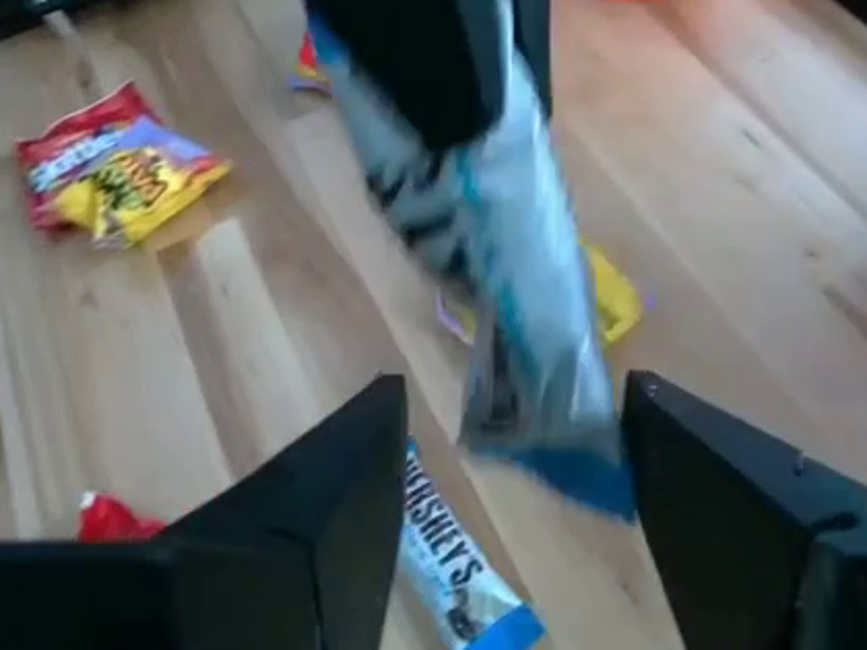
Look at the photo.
Q1. which direction should the robot hand go, and how much, to face the slim blue-and-white candy bar at <523, 308> straight on
A1. 2 millimeters left and 19 millimeters up

Q2. I want to know how far the slim blue-and-white candy bar at <523, 308> is from the camera.
A2. 98 millimeters

